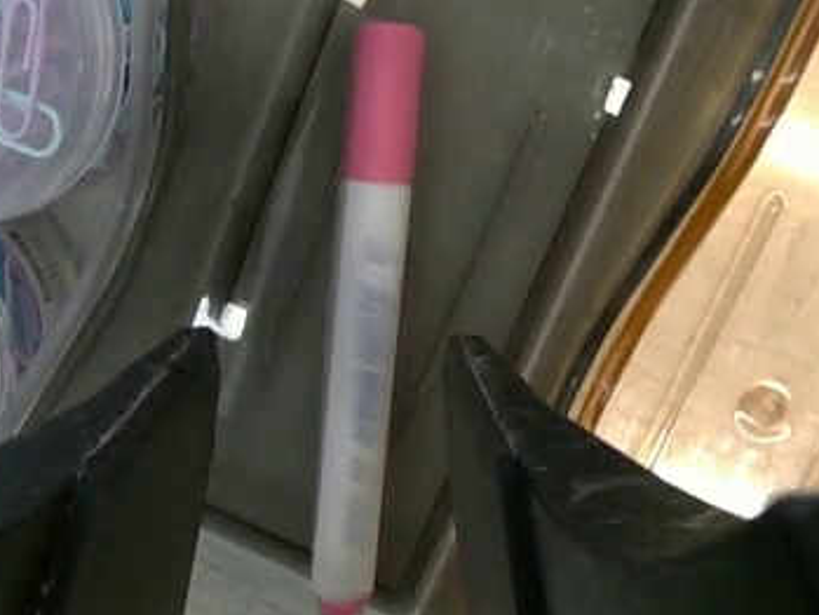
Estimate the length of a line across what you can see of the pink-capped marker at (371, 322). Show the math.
Actual size ≈ 1.2 cm
Edge pixels: (332, 319), (397, 325)
Apparent size = √((397 − 332)² + (325 − 319)²) = 65 px
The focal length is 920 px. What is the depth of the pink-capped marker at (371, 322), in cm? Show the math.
Distance = focal length × actual size ÷ apparent size = 920 × 1.2 ÷ 65 = 17.0 cm
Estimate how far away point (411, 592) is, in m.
0.202
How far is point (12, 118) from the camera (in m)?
0.145
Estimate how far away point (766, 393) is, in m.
0.182
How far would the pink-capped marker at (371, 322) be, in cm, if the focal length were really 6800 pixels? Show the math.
Distance = focal length × actual size ÷ apparent size = 6800 × 1.2 ÷ 65 = 125.5 cm
